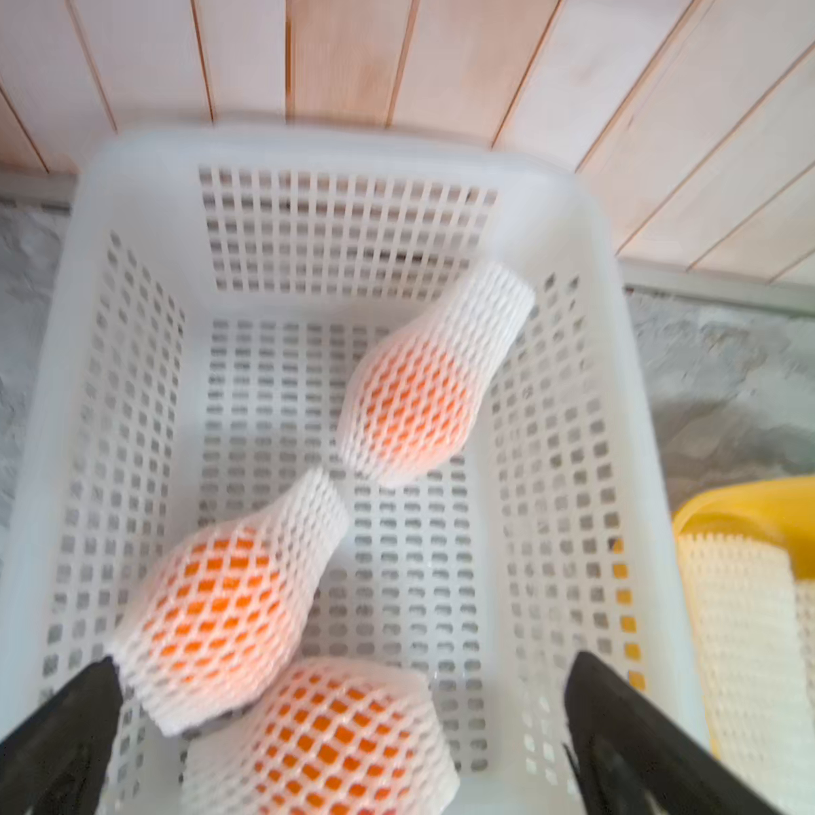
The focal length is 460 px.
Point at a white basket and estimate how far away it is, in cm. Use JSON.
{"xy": [259, 247], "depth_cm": 26.0}
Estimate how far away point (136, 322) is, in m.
0.25
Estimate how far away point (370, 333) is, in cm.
32.0
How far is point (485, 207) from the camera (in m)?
0.25
